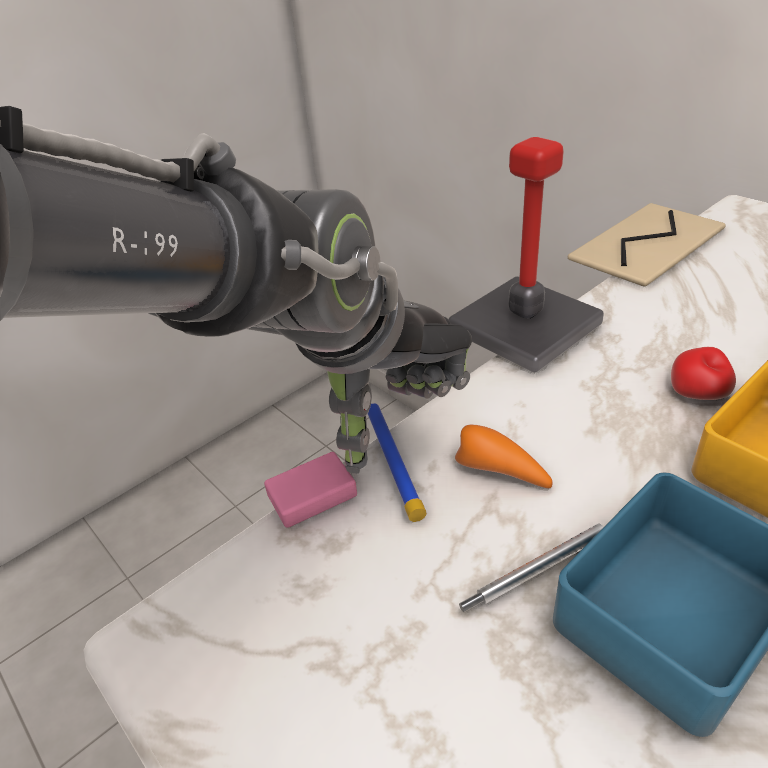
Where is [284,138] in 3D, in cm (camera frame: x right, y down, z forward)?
(-24.7, -60.9, 162.2)

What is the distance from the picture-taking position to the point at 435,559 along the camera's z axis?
0.45 m

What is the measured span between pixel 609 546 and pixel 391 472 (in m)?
0.17

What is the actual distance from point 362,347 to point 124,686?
0.25 metres

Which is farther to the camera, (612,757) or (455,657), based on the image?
(455,657)

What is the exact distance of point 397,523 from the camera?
0.47 meters

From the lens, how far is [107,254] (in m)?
0.18

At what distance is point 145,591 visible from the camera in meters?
1.50

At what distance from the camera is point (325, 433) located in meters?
1.87

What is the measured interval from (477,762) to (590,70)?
3.335ft

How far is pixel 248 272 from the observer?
23.6 cm

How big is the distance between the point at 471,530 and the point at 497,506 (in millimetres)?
30

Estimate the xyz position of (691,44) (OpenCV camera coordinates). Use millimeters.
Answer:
(427, -471, 908)

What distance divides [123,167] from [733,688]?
0.35 m

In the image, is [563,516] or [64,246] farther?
[563,516]

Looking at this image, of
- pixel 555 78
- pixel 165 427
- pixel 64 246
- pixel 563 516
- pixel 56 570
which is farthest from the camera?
pixel 165 427

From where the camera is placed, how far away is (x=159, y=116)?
1392mm

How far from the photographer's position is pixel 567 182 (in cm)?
116.4

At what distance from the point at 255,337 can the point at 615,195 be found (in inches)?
41.68

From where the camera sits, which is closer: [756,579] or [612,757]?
[612,757]

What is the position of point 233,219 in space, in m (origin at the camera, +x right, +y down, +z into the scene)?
(-0.052, -0.057, 0.228)

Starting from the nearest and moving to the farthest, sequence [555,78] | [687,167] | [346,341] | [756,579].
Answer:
[346,341], [756,579], [687,167], [555,78]

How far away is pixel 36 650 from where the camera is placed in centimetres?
140.7
